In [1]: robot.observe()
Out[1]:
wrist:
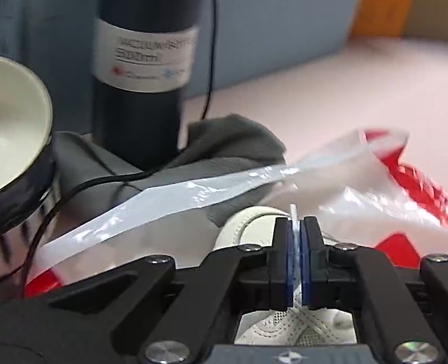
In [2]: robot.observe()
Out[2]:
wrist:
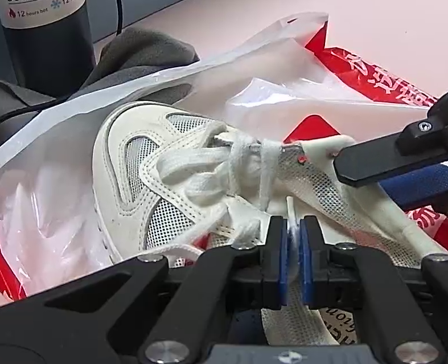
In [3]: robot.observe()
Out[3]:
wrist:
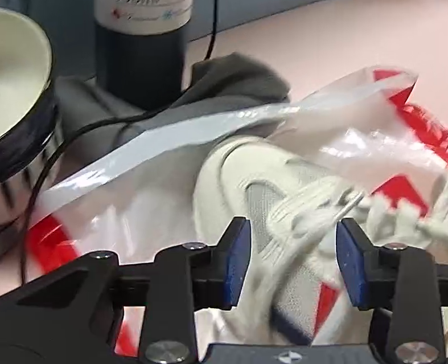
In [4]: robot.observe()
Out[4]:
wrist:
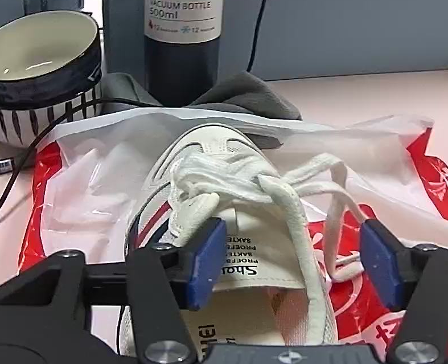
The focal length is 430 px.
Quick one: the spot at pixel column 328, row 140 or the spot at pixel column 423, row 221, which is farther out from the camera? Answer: Of the spot at pixel column 423, row 221 and the spot at pixel column 328, row 140, the camera is farther from the spot at pixel column 328, row 140.
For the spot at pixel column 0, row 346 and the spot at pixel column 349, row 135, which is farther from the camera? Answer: In terms of distance to the camera, between the spot at pixel column 0, row 346 and the spot at pixel column 349, row 135 the larger belongs to the spot at pixel column 349, row 135.
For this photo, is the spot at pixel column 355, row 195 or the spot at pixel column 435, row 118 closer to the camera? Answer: Measured from the camera, the closer of the spot at pixel column 355, row 195 and the spot at pixel column 435, row 118 is the spot at pixel column 355, row 195.
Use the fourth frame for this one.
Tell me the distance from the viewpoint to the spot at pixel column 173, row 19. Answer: Looking through the camera, the spot at pixel column 173, row 19 is about 32.0cm away.
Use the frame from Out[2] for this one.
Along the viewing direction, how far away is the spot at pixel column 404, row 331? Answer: The spot at pixel column 404, row 331 is at a depth of 6.5cm.
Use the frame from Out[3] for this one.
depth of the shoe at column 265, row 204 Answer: The shoe at column 265, row 204 is at a depth of 20.8cm.
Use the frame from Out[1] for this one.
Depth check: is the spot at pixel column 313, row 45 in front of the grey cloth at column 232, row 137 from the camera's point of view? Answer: no
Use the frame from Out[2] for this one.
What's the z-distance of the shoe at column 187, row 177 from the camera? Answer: The estimated depth of the shoe at column 187, row 177 from the camera is 18.9cm.
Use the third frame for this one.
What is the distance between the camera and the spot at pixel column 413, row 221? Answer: From where the picture was taken, the spot at pixel column 413, row 221 is about 17.3cm away.
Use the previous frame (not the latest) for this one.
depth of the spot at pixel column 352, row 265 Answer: Looking through the camera, the spot at pixel column 352, row 265 is about 11.2cm away.
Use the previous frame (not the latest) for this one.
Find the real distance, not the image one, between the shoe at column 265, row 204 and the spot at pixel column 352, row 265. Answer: The shoe at column 265, row 204 and the spot at pixel column 352, row 265 are 9.9cm apart.
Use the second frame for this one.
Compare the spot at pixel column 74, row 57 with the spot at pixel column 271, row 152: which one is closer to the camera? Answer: In the depth comparison of the spot at pixel column 74, row 57 and the spot at pixel column 271, row 152, the closer one is the spot at pixel column 271, row 152.
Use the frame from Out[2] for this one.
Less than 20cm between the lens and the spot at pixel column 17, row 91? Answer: no
